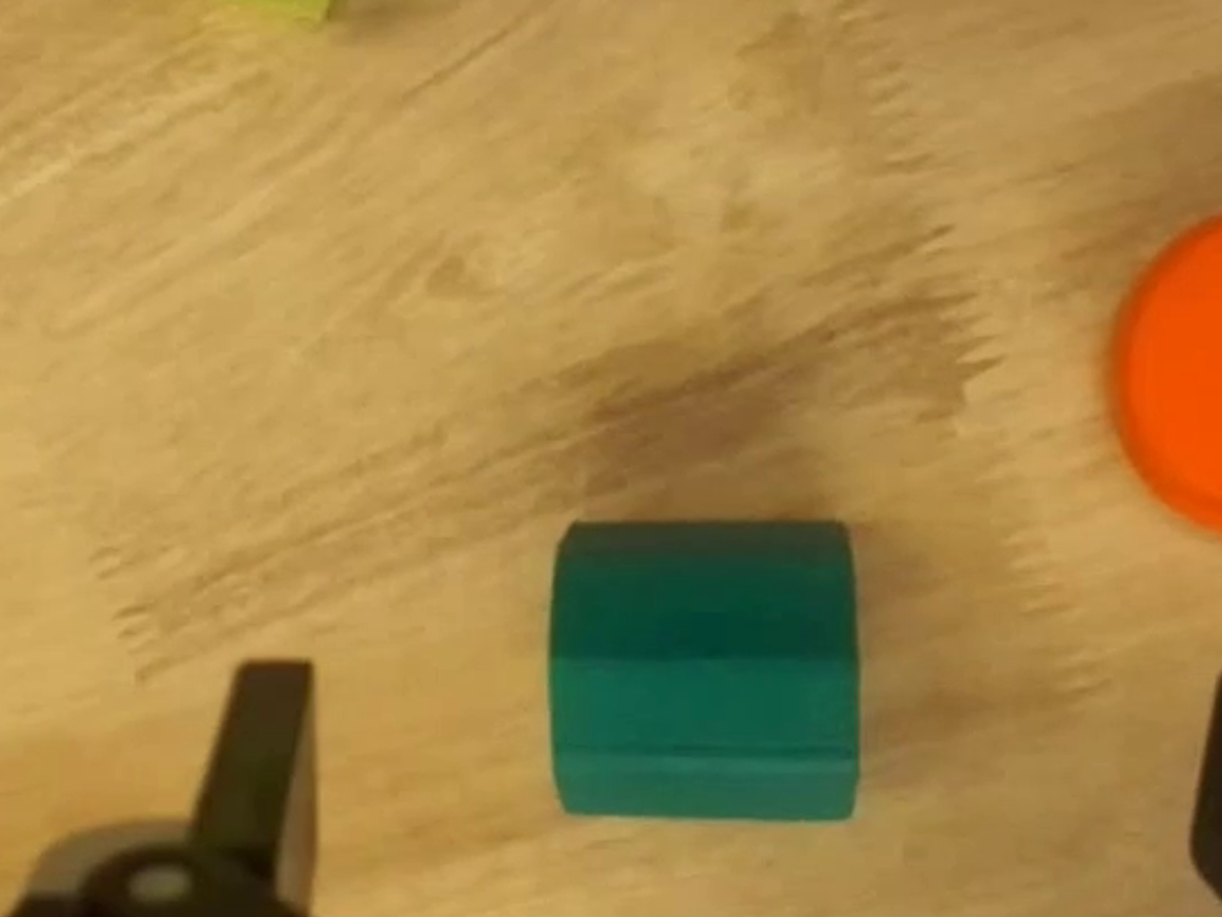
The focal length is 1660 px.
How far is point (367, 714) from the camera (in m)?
0.26
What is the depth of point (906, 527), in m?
0.23
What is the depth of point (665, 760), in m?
0.21
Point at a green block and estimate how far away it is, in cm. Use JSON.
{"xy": [703, 608], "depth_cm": 20.7}
